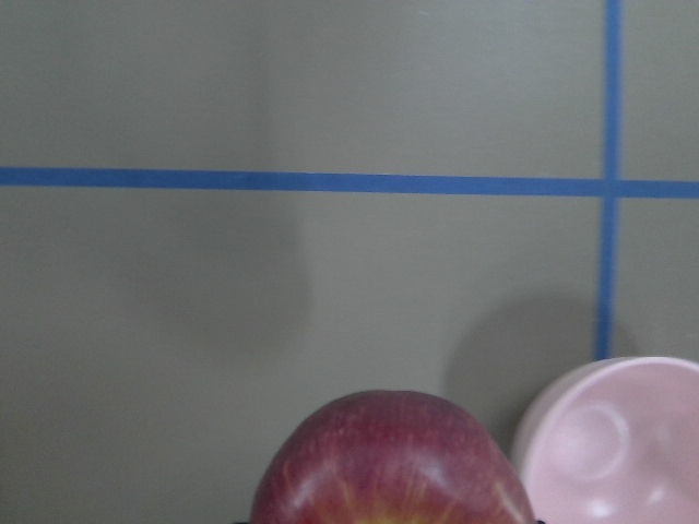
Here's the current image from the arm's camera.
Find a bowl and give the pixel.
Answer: x=618, y=448
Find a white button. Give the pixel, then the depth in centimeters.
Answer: I can't spot any white button.
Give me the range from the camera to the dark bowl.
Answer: This image doesn't seem to have a dark bowl in it.
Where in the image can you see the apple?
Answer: x=392, y=464
